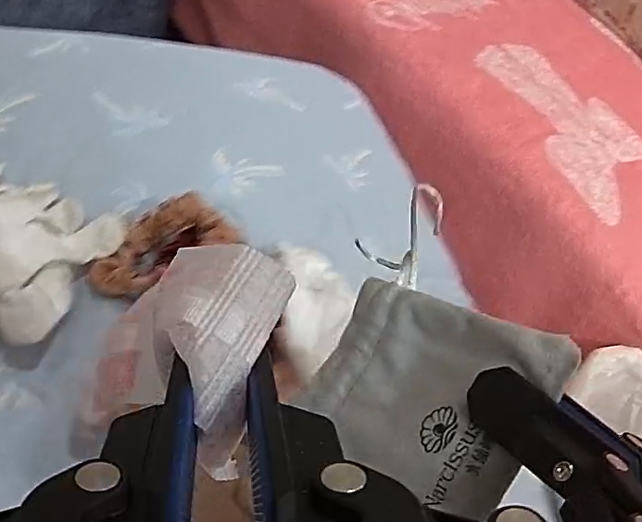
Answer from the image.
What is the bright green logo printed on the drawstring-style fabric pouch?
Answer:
The logo printed on the pouch is black rather than green, and it shows a flower emblem.
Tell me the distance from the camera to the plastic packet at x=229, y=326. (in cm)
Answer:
11.5
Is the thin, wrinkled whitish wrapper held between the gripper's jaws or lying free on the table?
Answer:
Held between the jaws
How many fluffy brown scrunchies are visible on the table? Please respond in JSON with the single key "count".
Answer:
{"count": 1}
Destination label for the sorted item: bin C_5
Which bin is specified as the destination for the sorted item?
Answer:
Bin C_5
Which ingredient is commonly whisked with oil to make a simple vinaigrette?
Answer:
Vinegar
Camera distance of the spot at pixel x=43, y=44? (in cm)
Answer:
35.2
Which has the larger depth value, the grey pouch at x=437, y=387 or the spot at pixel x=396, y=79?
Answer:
spot at pixel x=396, y=79
